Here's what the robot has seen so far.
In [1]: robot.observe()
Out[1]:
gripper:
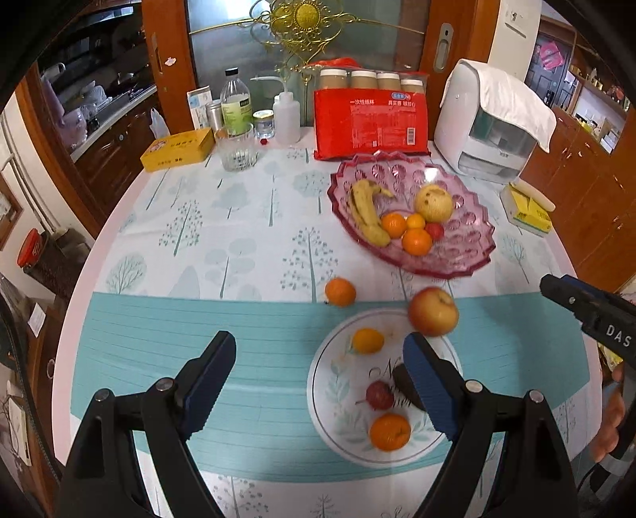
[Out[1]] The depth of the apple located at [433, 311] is 10.2 inches.
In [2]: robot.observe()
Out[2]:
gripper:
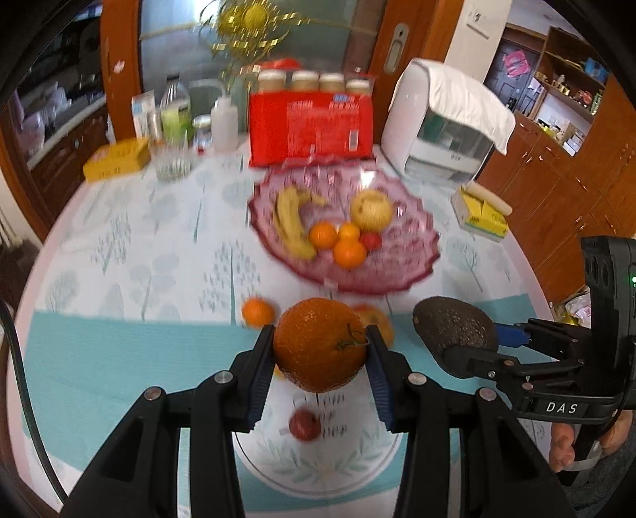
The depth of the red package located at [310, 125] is 16.8 inches.
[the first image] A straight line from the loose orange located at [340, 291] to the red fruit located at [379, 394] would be 5.0 inches long.
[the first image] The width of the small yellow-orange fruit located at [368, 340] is 1.6 inches.
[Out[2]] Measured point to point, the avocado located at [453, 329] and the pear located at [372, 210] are 8.9 inches apart.
